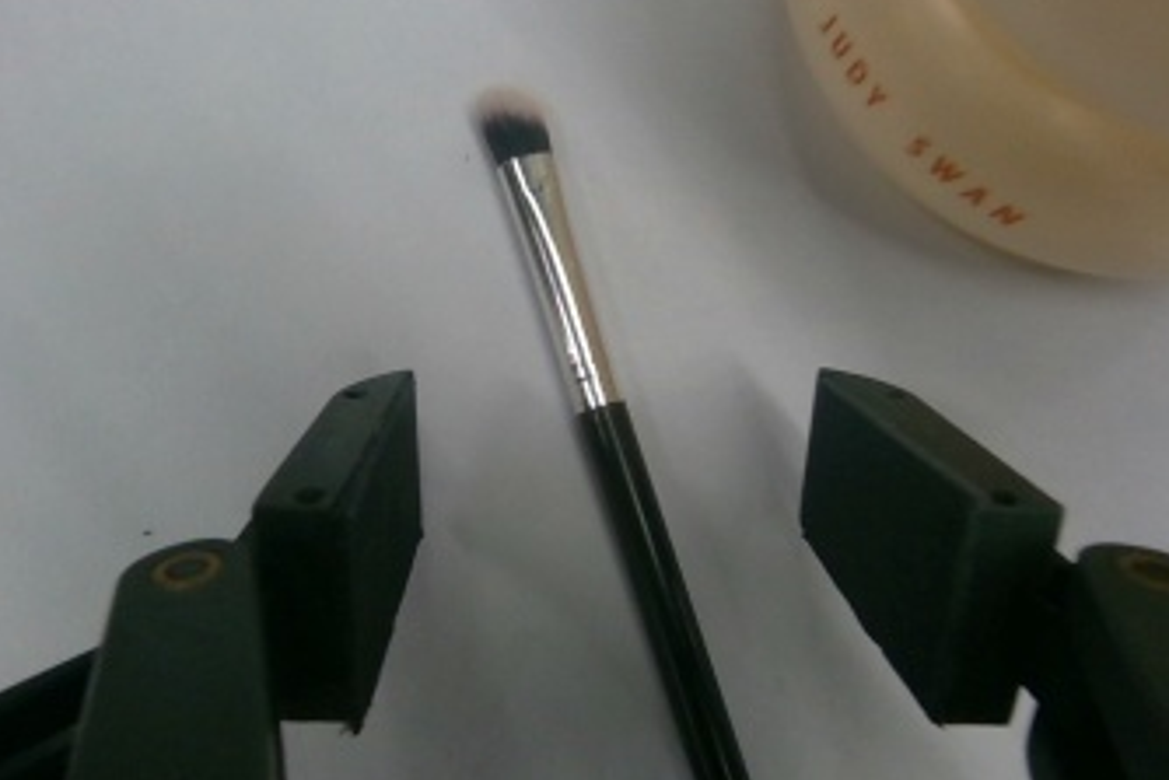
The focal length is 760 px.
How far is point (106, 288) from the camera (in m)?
0.123
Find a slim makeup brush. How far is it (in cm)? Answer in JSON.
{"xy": [512, 124], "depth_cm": 12.3}
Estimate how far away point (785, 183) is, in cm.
12.2
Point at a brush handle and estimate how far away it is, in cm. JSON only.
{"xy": [663, 596], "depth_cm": 11.1}
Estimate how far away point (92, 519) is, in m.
0.119
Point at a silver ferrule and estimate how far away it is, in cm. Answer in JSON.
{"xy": [526, 176], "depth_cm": 12.2}
